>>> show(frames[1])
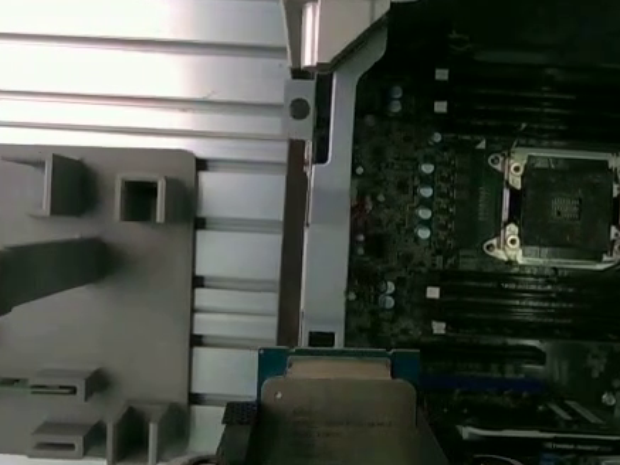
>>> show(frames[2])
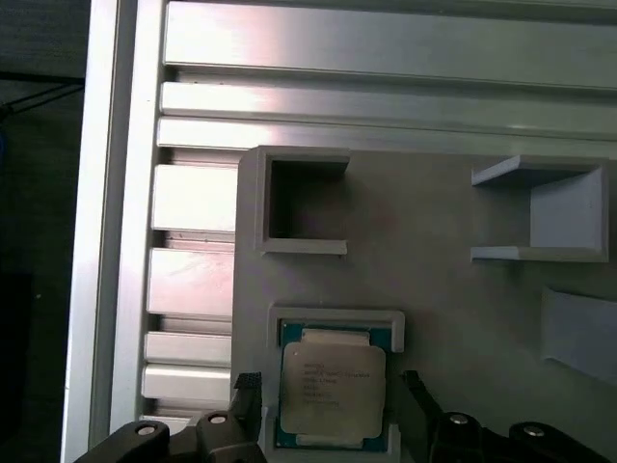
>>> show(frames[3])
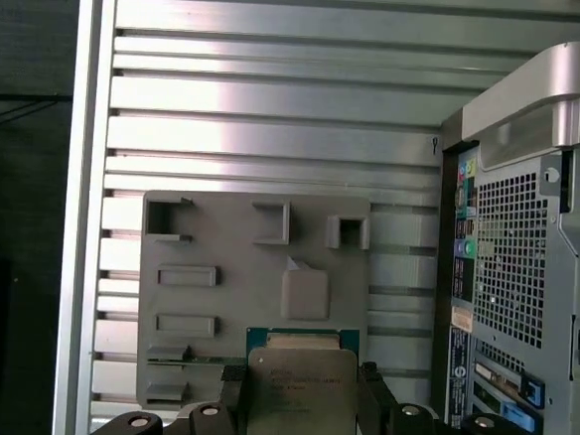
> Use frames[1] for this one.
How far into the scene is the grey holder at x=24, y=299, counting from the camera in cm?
27.1 cm
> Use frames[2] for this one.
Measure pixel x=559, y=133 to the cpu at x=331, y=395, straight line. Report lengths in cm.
16.3 cm
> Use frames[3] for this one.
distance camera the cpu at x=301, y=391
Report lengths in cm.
15.0 cm
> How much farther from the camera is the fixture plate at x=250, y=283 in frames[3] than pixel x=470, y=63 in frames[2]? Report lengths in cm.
19.0 cm
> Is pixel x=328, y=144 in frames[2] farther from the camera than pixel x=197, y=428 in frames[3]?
Yes
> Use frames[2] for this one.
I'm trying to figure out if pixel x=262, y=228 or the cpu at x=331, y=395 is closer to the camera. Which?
Pixel x=262, y=228
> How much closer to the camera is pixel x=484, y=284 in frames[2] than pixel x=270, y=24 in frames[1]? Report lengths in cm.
20.4 cm
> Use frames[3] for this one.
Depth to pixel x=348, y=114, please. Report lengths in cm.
39.0 cm
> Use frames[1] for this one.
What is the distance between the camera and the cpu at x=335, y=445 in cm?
15.4 cm
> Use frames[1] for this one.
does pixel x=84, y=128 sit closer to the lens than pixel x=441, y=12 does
No
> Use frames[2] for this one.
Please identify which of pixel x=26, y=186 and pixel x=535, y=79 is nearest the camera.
Pixel x=535, y=79
